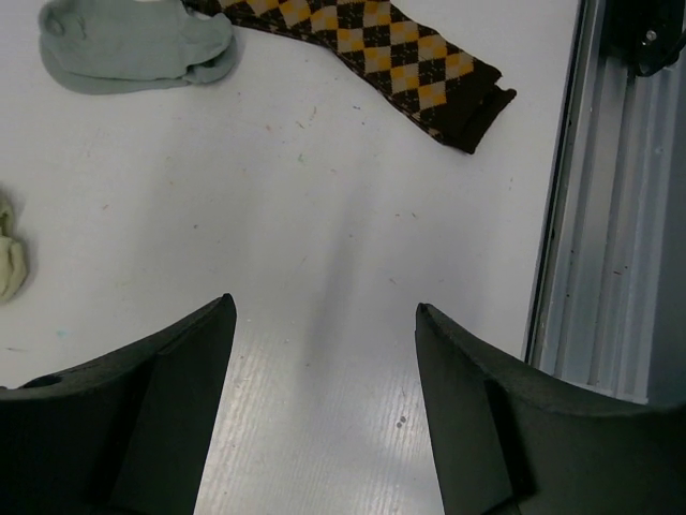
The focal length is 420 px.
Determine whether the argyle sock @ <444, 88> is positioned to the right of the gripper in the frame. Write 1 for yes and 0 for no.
1
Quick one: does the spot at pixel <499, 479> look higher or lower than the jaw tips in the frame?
Lower.
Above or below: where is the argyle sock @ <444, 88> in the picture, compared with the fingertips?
Above.
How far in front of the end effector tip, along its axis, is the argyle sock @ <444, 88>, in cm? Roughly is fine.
27 cm.
